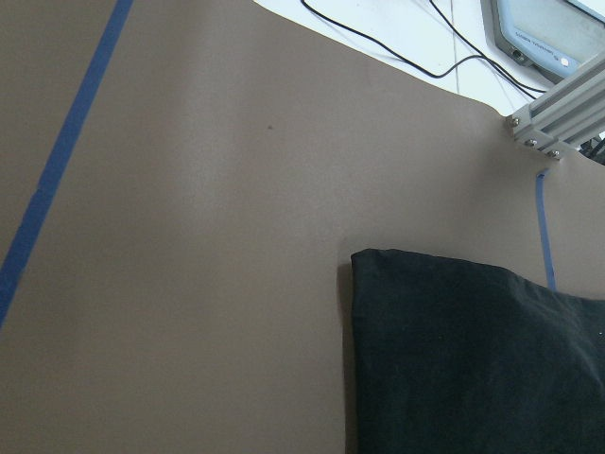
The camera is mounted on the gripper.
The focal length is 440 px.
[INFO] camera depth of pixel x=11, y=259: 226 mm
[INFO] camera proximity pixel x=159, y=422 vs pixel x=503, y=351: pixel x=159, y=422
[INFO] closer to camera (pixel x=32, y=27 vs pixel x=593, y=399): pixel x=32, y=27
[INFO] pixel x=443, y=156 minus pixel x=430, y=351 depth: 85 mm
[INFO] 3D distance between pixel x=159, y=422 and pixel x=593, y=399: 336 mm
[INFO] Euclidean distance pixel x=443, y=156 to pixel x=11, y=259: 333 mm
